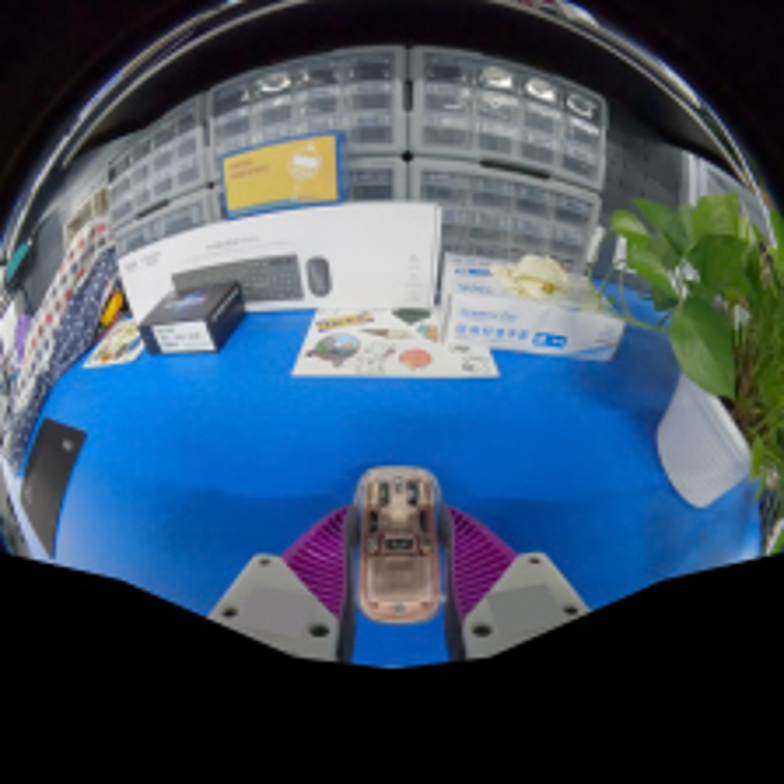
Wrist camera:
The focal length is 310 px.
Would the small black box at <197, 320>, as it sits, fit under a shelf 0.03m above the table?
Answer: no
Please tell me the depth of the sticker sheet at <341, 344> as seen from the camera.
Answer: 0.341m
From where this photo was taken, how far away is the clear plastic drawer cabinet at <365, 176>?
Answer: 0.324m
